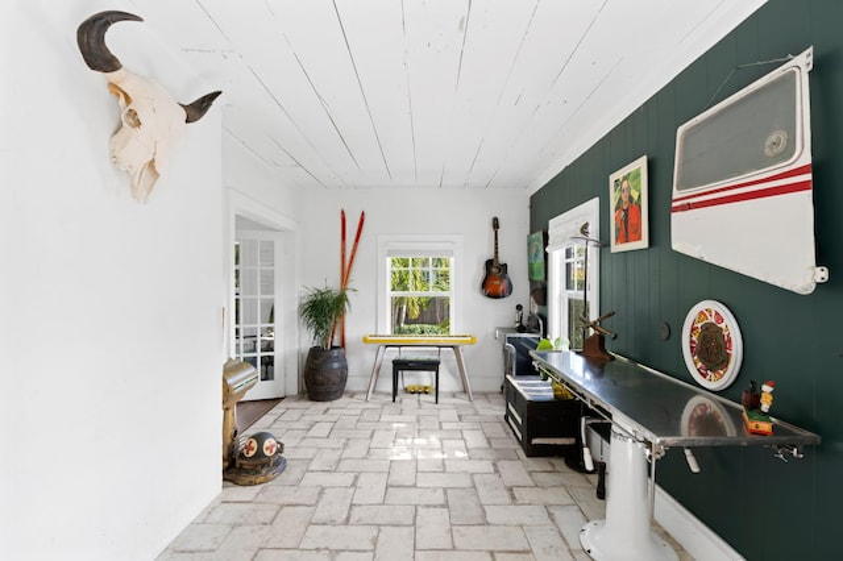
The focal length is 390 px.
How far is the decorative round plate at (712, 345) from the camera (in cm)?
166.8
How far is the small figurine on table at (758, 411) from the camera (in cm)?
129.1
